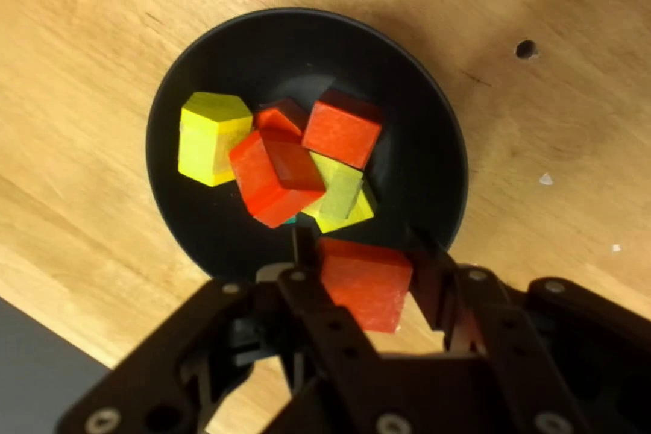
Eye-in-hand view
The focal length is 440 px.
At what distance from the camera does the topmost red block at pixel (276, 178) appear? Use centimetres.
21.9
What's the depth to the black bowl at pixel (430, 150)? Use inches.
9.3
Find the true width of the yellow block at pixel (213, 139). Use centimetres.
3.2
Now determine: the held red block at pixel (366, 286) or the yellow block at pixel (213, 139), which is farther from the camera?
yellow block
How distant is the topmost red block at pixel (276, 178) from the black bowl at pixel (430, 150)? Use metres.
0.084
